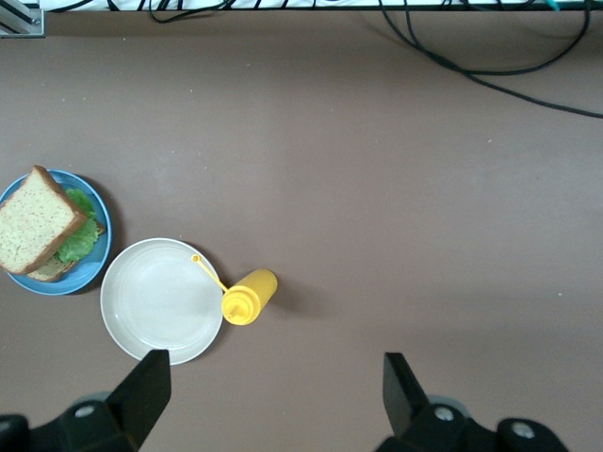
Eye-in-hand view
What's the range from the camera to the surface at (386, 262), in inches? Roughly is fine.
22in
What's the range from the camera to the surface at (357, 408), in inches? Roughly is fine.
22in
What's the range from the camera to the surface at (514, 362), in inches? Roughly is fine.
21in
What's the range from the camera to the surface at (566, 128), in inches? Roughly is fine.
21in
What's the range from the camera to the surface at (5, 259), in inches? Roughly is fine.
20in
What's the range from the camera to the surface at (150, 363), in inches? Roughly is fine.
5in
